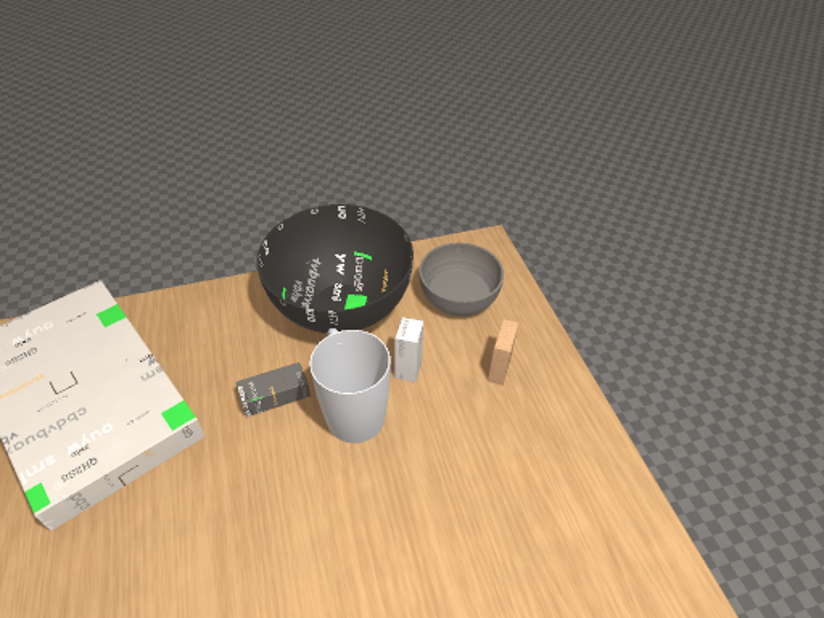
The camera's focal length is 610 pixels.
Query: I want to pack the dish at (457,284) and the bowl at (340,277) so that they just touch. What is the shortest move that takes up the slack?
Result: 1.7 centimeters
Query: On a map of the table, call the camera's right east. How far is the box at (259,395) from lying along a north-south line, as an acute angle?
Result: 66 deg
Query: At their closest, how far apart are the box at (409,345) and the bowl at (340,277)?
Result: 2.3 centimeters
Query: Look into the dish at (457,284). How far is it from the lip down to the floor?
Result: 3.8 centimeters
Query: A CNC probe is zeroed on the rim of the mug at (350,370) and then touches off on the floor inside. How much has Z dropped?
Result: 10.1 centimeters
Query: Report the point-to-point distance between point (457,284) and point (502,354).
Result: 16.3 centimeters
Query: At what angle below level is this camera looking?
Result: 48 deg
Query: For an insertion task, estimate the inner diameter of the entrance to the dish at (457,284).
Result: 9.9 centimeters
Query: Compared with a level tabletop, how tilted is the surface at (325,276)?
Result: 37 deg
